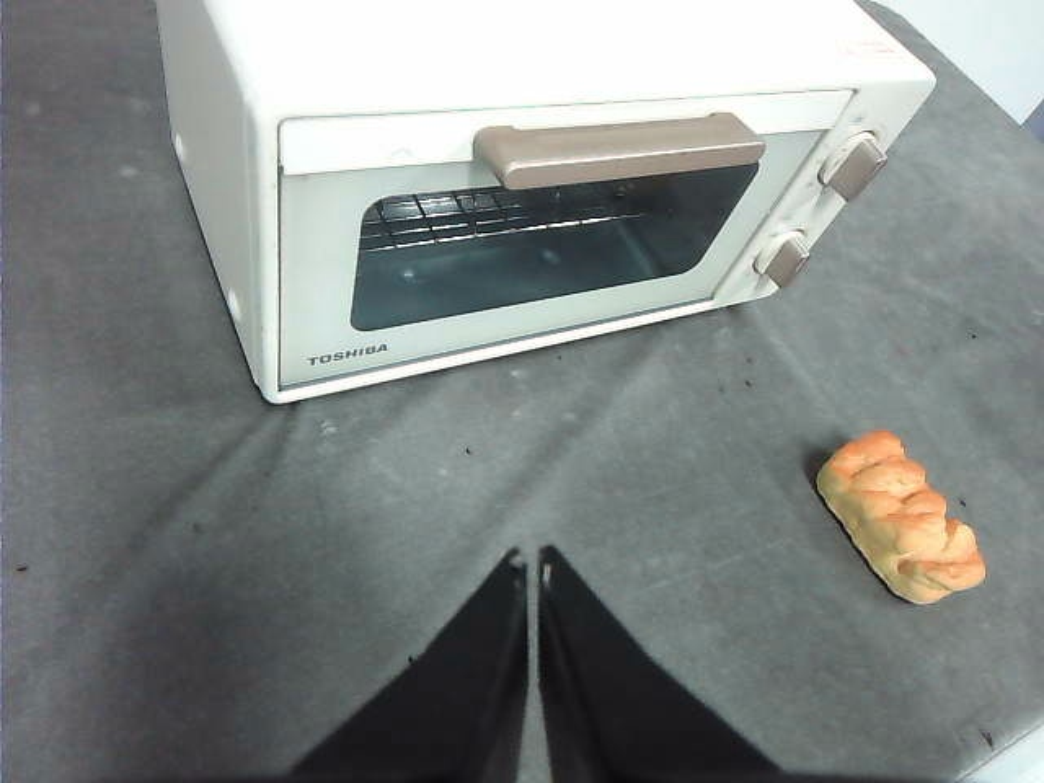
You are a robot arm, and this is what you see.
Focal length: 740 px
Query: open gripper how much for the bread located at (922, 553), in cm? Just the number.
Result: 5.6
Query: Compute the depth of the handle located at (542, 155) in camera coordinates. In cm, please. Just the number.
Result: 28.5
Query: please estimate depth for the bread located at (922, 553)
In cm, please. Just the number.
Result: 41.7
